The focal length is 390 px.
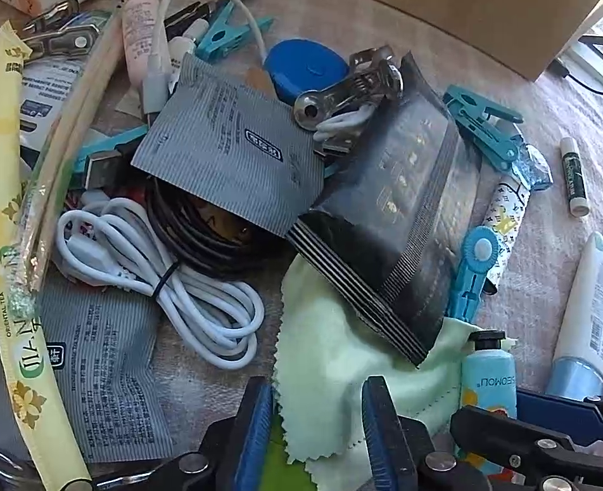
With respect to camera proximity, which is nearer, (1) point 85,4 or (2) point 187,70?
(2) point 187,70

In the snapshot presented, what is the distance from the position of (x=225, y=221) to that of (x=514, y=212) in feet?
0.503

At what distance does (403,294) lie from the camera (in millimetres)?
129

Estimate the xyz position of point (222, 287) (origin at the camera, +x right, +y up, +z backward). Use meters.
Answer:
(-0.026, -0.013, -0.126)

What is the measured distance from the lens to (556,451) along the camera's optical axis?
86mm

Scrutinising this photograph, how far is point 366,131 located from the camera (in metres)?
0.148

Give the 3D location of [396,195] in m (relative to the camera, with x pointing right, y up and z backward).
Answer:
(0.034, 0.019, -0.138)

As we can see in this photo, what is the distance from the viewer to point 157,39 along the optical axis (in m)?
0.147

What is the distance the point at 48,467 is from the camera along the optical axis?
0.077 meters

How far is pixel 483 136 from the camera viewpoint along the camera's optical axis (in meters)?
0.203

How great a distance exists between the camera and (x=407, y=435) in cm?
8.7

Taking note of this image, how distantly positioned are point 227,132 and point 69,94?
0.224ft

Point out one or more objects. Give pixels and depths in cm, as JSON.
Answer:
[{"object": "pale green cloth", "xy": [325, 363], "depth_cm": 12.2}]

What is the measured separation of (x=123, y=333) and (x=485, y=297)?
16.1 centimetres

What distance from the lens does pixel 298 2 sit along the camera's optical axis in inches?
8.72

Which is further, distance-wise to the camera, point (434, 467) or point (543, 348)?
point (543, 348)

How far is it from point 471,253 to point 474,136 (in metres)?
0.086

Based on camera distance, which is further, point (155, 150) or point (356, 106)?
point (356, 106)
